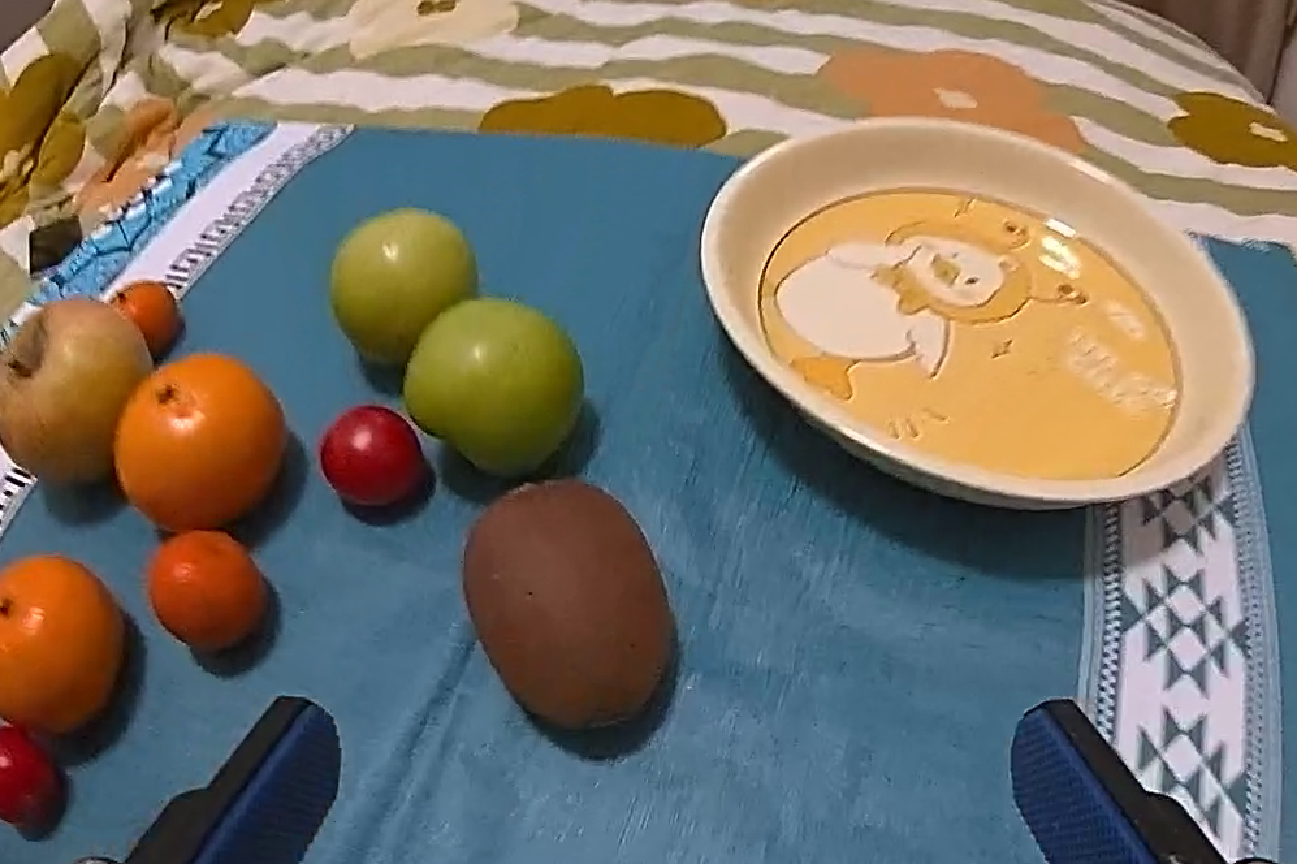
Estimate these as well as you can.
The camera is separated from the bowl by 25 cm.
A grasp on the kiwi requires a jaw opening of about 5 cm.
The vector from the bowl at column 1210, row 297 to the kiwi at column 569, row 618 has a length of 26 cm.
